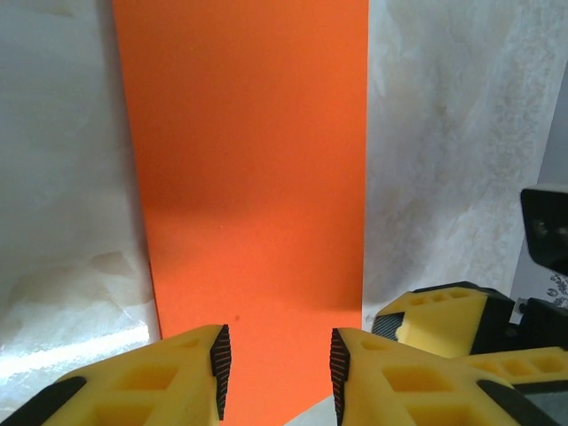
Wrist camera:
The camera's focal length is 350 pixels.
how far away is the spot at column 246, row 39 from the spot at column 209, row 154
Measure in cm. 4.3 centimeters
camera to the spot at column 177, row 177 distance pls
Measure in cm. 11.6 centimeters
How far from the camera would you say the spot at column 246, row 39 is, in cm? 12.3 centimeters
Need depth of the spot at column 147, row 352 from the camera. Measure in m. 0.074 meters
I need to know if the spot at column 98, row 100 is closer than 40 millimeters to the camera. no
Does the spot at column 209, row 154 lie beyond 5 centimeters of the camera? yes
